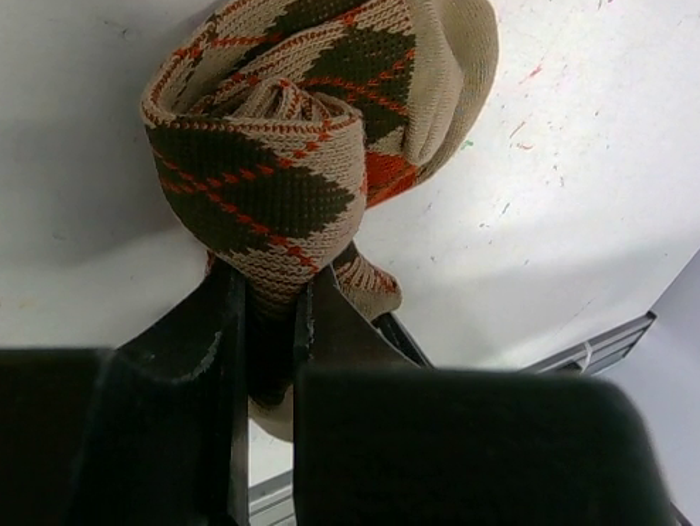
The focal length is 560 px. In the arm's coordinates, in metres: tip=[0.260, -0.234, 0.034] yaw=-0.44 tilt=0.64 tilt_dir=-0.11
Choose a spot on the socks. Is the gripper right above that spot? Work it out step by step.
Socks: at (323, 114)
Where the gripper would land: (233, 199)
Gap right in the image ≈ 0.007 m
Gap up in the image ≈ 0.045 m
Image right, in the arm's axes = (cos(yaw), sin(yaw)) = (cos(-0.44), sin(-0.44)) = (0.905, -0.426)
Image up, in the arm's axes = (-sin(yaw), cos(yaw)) = (0.426, 0.905)
Move = gap right × image right + gap up × image up = 0.007 × (0.905, -0.426) + 0.045 × (0.426, 0.905) = (0.026, 0.038) m
Target = tip + move = (0.260, -0.234) + (0.026, 0.038) = (0.286, -0.196) m
Distance to move = √(0.026² + 0.038²) = 0.046 m
Lined up (within 0.02 m)? 0.046 ≥ 0.02, so no
